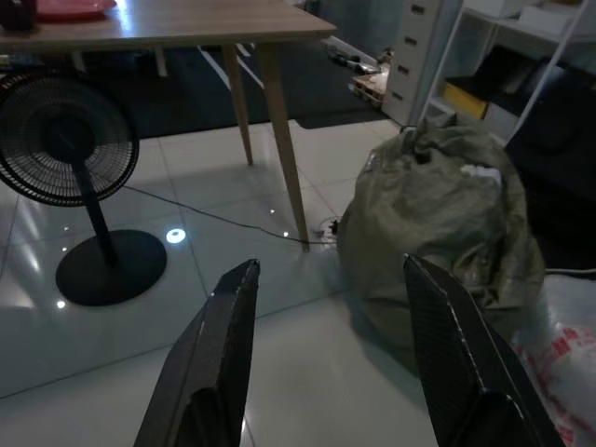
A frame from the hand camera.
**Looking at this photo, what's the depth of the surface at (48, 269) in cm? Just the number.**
115.1

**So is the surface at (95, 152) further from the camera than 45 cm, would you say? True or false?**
True.

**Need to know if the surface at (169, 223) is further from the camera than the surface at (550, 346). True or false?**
True.

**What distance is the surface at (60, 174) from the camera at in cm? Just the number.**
91.3

